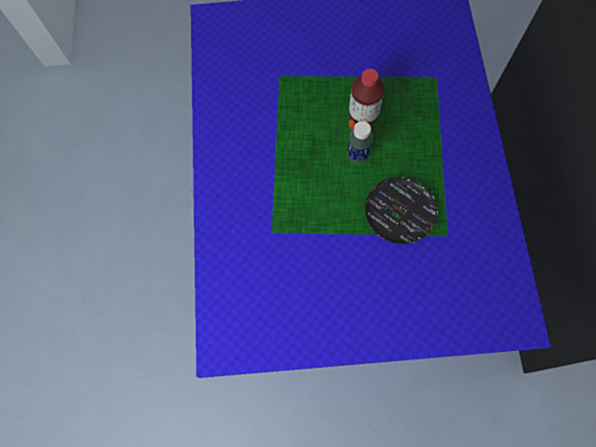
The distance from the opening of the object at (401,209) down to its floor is 1 cm.
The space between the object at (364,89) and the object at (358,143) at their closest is 4 cm.
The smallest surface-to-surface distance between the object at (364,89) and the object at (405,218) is 13 cm.
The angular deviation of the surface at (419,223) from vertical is 90 degrees.
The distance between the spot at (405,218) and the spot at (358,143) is 17 cm.
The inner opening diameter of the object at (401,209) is 14 cm.
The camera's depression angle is 70 degrees.
